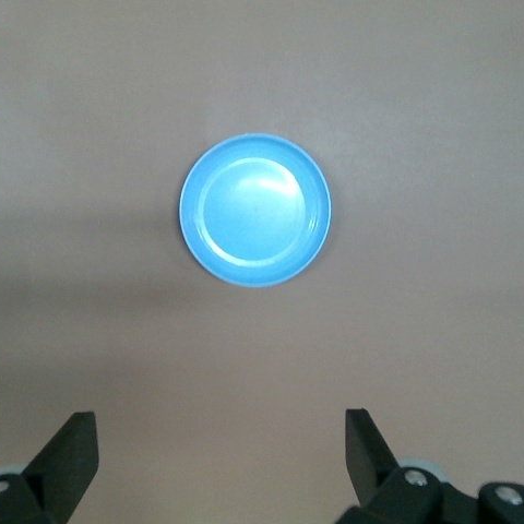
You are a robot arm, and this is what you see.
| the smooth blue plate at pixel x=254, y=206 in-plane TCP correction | 22 millimetres right; 88 millimetres up |
